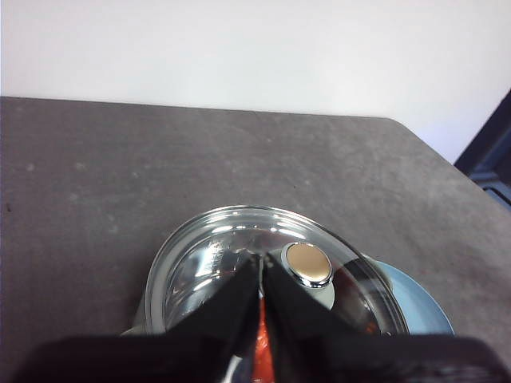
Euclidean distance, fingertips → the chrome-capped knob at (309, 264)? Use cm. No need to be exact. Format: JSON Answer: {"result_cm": 16}
